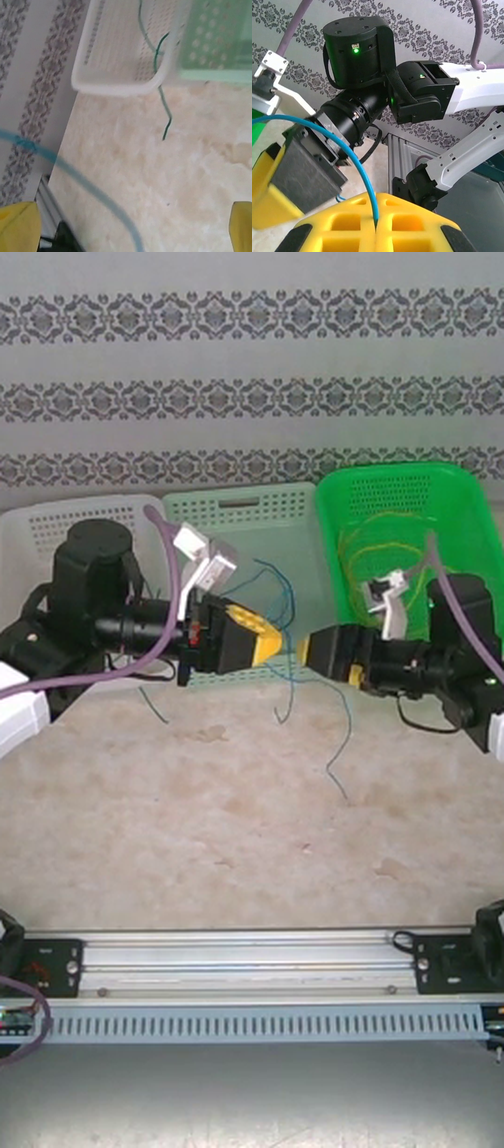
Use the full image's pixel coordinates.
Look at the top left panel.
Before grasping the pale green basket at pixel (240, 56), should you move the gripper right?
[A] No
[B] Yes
[B]
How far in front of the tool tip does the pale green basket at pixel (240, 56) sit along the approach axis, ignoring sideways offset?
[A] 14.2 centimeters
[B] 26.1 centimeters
[B]
